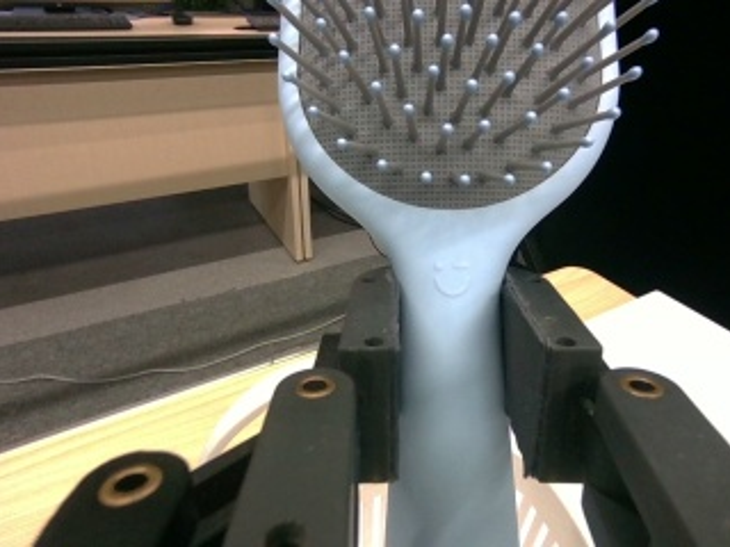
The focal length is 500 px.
Q: how much deeper in the frame is pixel <231, 92> than pixel <507, 324>
(in meters) Answer in a sentence.
A: The front-to-back separation from pixel <507, 324> back to pixel <231, 92> is 1.333 m.
Q: which one is more distant the white slotted basket at pixel <544, 518> or the hairbrush at pixel <455, 308>
Answer in a sentence.
A: Depth comparison of the white slotted basket at pixel <544, 518> and the hairbrush at pixel <455, 308>: the farther is the white slotted basket.
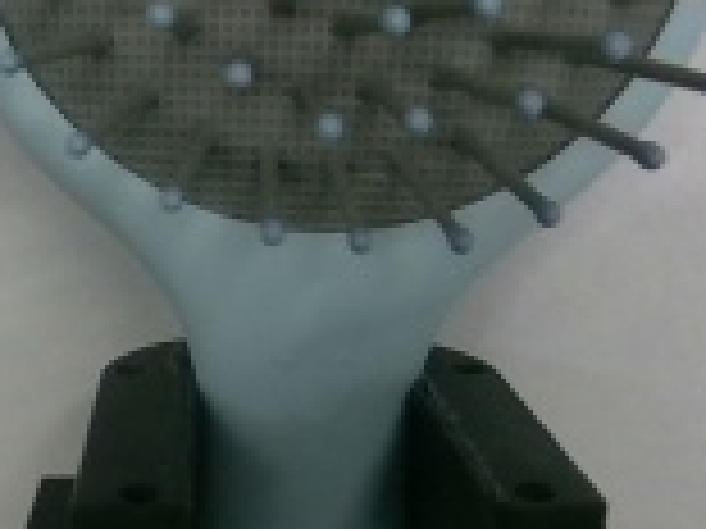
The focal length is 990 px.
Q: how much deeper in the frame is pixel <29, 234> than pixel <161, 102>
(in meters) Answer in a sentence.
A: The front-to-back separation from pixel <161, 102> back to pixel <29, 234> is 0.028 m.
Q: which one is more distant pixel <66, 335> or the hairbrush at pixel <316, 471>
Answer in a sentence.
A: Depth comparison of pixel <66, 335> and the hairbrush at pixel <316, 471>: the farther is pixel <66, 335>.
